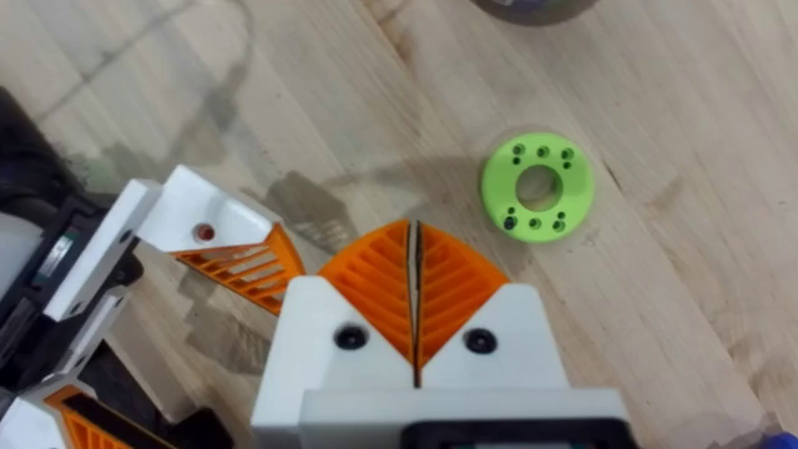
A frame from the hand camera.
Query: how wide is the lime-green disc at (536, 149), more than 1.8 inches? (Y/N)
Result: Y
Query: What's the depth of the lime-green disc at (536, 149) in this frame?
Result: around 14.2 inches
